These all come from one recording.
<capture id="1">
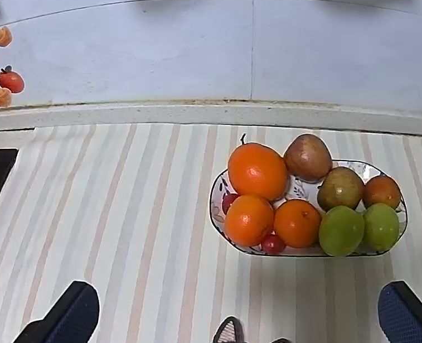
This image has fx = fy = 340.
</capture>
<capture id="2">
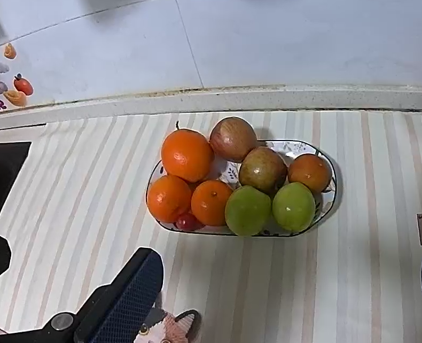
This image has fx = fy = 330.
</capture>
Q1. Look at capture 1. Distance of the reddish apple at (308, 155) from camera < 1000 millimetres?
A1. Yes

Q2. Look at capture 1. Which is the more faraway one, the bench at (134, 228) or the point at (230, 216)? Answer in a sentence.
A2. Comparing the bench at (134, 228) with the point at (230, 216), the object at greater depth is the bench at (134, 228).

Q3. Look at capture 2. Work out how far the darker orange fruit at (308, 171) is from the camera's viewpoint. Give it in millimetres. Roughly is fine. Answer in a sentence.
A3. The darker orange fruit at (308, 171) has a depth from the camera of 422 millimetres.

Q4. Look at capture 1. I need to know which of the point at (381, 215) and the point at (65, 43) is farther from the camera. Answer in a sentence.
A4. Between the point at (381, 215) and the point at (65, 43), the greater distance from the camera belongs to the point at (65, 43).

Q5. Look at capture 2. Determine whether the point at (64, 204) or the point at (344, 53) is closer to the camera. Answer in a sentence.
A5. Looking at the point at (64, 204) and the point at (344, 53), what sits nearer the lens is the point at (344, 53).

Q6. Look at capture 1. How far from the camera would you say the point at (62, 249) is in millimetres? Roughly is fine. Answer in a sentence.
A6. The camera is separated from the point at (62, 249) by 472 millimetres.

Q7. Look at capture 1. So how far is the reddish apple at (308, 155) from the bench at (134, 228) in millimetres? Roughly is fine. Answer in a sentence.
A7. The real-world distance between the reddish apple at (308, 155) and the bench at (134, 228) is approximately 266 millimetres.

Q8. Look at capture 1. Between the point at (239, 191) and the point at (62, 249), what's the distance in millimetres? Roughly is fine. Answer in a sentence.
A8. The straight-line distance between the point at (239, 191) and the point at (62, 249) is 276 millimetres.

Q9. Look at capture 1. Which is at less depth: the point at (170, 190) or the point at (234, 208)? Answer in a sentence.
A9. Between the point at (170, 190) and the point at (234, 208), the one more in the foreground is the point at (234, 208).

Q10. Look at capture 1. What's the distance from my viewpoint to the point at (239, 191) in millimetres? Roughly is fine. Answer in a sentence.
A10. From the look of it, the point at (239, 191) is 457 millimetres from the camera.

